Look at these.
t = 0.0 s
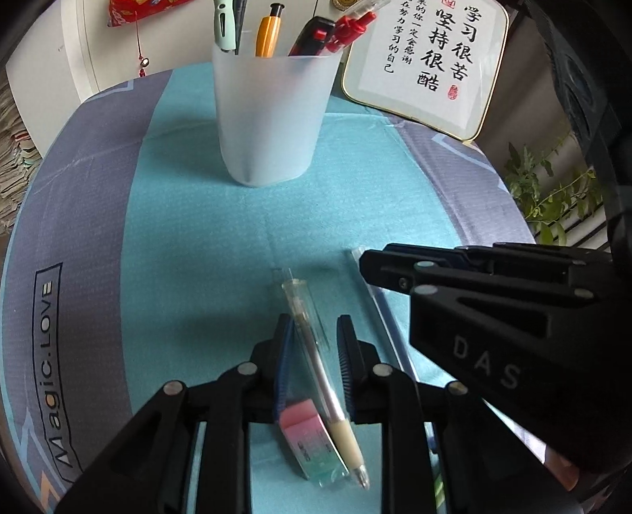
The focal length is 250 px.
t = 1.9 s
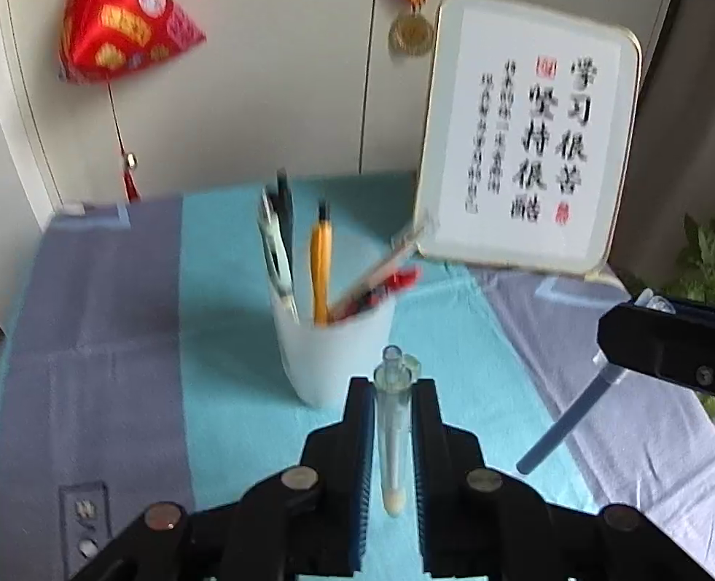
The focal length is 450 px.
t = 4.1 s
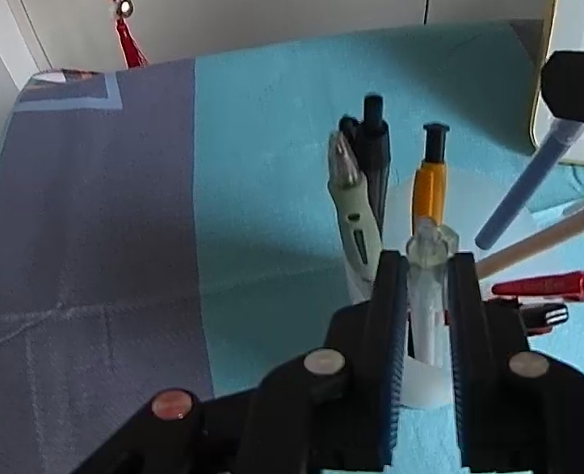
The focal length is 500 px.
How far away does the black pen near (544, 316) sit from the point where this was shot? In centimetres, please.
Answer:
about 13 centimeters
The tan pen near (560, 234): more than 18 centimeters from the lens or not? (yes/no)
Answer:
no
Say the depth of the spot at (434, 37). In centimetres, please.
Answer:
about 35 centimeters
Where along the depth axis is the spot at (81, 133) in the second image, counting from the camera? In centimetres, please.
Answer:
about 56 centimeters
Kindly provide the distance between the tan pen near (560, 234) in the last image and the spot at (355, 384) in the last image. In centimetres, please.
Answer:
about 9 centimeters
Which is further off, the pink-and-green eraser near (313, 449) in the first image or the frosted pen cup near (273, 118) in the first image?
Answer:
the frosted pen cup
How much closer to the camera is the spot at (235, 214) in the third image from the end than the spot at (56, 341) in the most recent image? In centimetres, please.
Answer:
11 centimeters
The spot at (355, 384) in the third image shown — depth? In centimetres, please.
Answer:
about 8 centimeters
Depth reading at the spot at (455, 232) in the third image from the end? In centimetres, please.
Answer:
about 18 centimeters
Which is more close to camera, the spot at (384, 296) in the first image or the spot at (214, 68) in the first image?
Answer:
the spot at (214, 68) in the first image
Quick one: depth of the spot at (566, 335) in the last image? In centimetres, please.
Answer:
about 23 centimeters
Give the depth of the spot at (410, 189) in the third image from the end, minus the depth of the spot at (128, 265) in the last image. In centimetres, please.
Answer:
-9 centimeters
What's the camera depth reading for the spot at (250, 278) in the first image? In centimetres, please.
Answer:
about 14 centimeters
